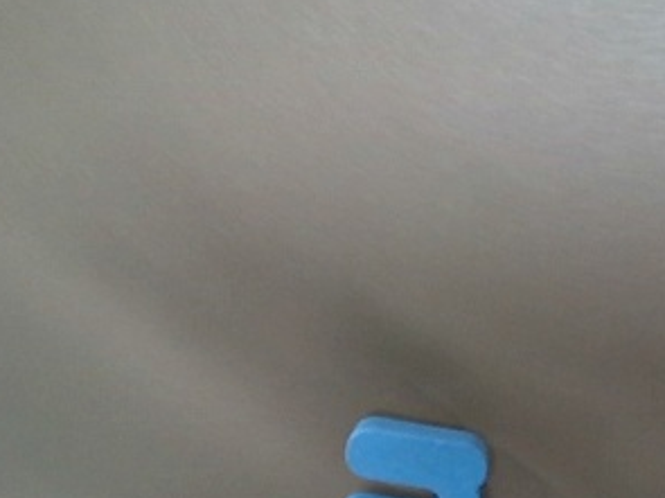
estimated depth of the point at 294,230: 16.2 cm
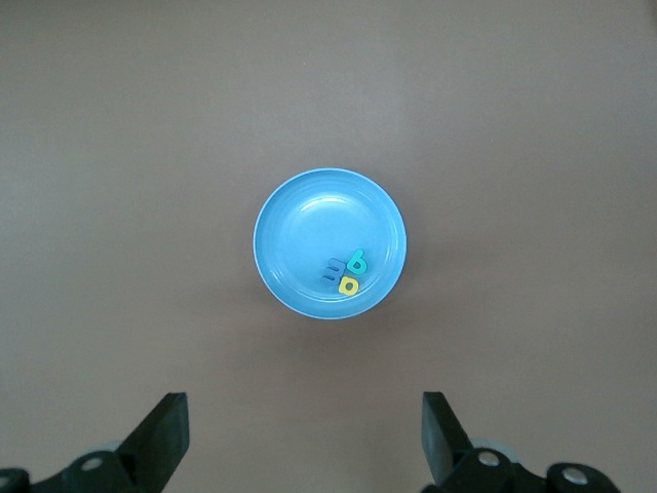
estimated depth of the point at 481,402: 56.8 cm
